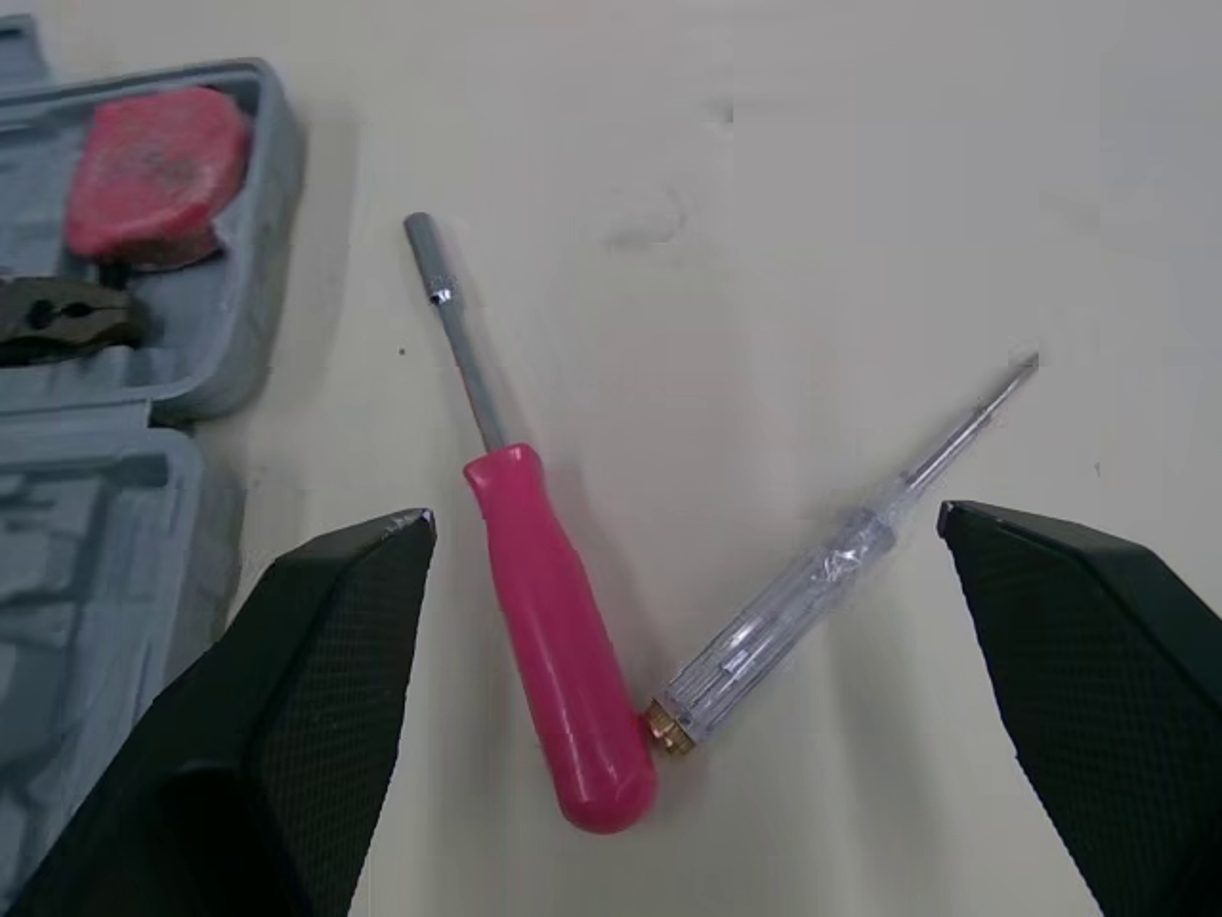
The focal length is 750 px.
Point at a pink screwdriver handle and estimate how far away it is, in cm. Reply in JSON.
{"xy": [587, 726], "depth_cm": 15.7}
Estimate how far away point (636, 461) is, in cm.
19.5
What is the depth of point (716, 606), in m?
0.18
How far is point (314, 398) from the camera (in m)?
0.22
